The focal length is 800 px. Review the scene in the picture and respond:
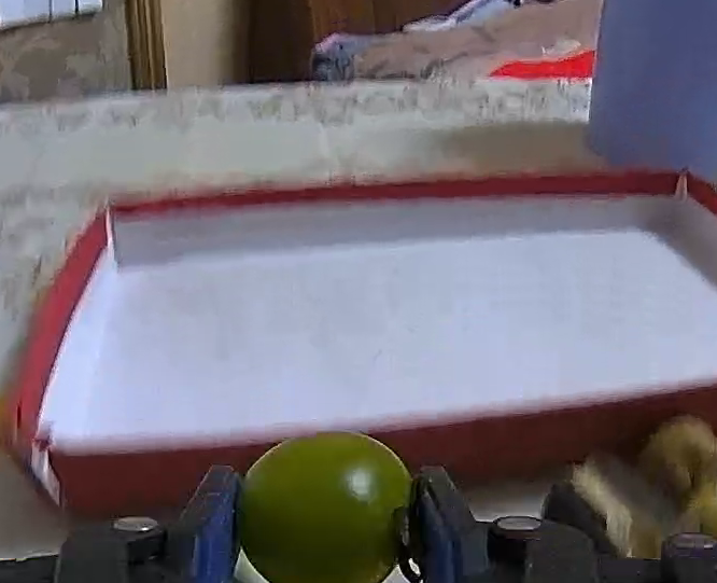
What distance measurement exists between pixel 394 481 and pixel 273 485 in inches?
0.84

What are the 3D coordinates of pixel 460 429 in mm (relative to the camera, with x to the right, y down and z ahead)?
(30, 40, 234)

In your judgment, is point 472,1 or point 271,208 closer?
point 271,208

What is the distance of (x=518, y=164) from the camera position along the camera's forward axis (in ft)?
1.79

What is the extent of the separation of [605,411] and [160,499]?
13.8cm

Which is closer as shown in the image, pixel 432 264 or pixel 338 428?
pixel 338 428

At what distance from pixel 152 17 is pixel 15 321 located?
910 mm

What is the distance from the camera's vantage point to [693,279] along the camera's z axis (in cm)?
37.9

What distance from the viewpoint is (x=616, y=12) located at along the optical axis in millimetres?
532

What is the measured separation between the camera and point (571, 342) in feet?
1.08

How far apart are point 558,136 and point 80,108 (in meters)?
0.42

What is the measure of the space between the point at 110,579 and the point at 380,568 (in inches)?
2.50

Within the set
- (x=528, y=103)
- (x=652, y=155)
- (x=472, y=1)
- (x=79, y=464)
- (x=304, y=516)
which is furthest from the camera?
(x=472, y=1)

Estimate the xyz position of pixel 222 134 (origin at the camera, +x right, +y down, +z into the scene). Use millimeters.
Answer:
(-103, -120, 603)

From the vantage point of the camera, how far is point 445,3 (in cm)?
162.5

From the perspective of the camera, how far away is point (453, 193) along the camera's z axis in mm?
409

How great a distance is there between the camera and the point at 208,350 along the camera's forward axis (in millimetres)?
322

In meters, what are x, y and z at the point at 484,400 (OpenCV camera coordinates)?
(0.047, 0.040, 0.293)

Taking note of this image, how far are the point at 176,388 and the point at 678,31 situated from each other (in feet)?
1.34

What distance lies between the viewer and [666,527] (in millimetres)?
195

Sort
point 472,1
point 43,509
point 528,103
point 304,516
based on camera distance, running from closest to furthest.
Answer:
point 304,516
point 43,509
point 528,103
point 472,1

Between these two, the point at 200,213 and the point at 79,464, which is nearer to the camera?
the point at 79,464

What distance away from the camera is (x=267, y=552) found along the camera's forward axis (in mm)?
136
